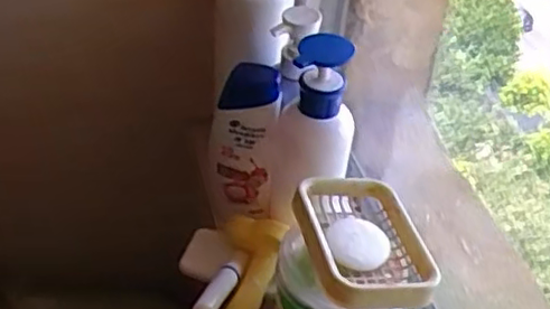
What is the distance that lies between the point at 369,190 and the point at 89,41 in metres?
0.347

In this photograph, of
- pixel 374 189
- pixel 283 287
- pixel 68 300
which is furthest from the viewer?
pixel 68 300

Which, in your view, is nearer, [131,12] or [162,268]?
[131,12]

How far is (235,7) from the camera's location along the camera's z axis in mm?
629

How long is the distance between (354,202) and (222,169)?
13.0cm

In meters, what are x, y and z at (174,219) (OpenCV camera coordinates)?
(-0.123, 0.080, 0.859)

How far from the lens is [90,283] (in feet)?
2.798

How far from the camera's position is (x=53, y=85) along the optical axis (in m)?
0.759

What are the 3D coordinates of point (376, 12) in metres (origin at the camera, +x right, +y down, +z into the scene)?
(0.105, -0.146, 0.729)

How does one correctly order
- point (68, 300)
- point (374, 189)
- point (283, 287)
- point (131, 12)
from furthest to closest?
point (68, 300), point (131, 12), point (374, 189), point (283, 287)

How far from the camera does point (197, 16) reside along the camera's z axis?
74.7 centimetres

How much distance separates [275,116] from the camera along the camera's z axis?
0.600 m

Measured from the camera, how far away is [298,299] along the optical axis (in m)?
0.505

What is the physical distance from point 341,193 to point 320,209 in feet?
0.096

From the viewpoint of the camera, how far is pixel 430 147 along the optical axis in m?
0.842

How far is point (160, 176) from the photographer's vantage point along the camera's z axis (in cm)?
84.0

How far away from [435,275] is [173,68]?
41.0 cm

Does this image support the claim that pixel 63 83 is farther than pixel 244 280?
Yes

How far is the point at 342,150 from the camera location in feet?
1.962

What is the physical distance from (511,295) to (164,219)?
0.406m

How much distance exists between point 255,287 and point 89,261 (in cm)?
34.6

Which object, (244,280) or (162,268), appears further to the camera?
(162,268)

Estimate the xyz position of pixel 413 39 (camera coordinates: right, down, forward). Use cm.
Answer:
(12.5, -10.3, 63.7)
